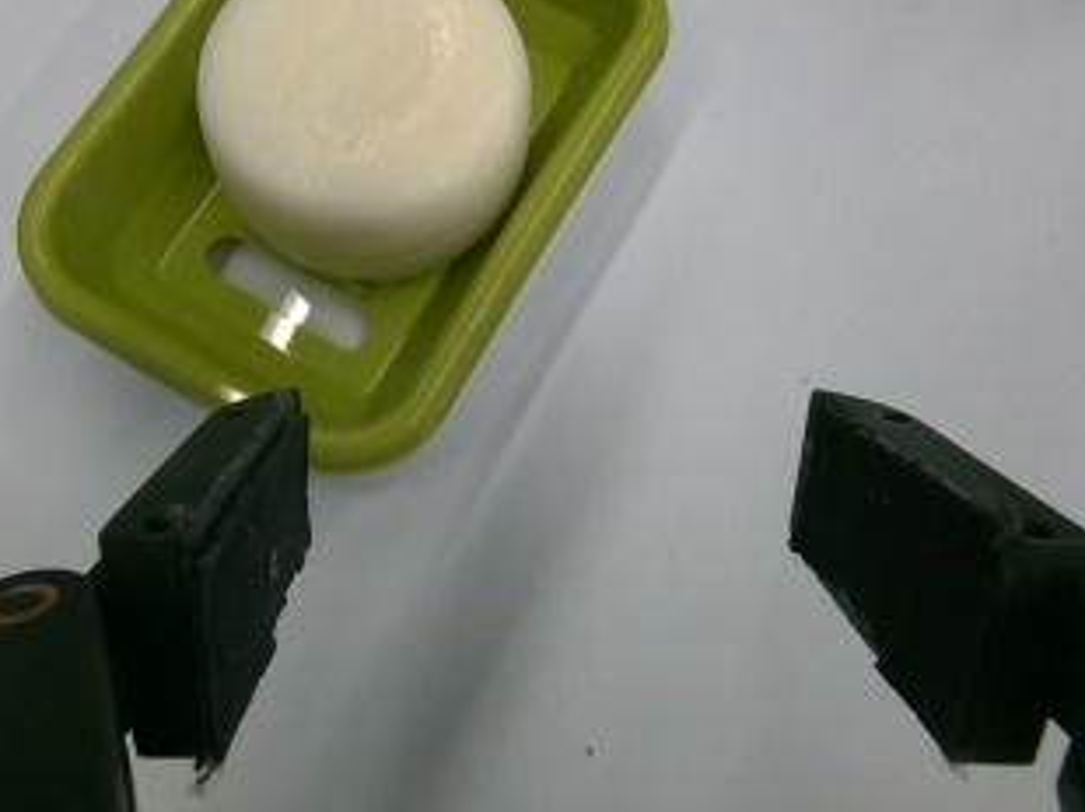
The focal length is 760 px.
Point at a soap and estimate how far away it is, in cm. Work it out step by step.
Position in the image: (362, 113)
Edges: (201, 127), (533, 127)
Span in the image = 533 - 201 = 332 px
Physical span ≈ 6.4 cm
Depth = focal length * physical span / span in the image = 760 * 6.4 / 332 = 14.7 cm
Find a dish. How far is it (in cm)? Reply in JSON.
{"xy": [92, 250], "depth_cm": 16.1}
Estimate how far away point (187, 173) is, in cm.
17.5
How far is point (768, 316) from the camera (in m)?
0.187
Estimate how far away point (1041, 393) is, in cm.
18.5
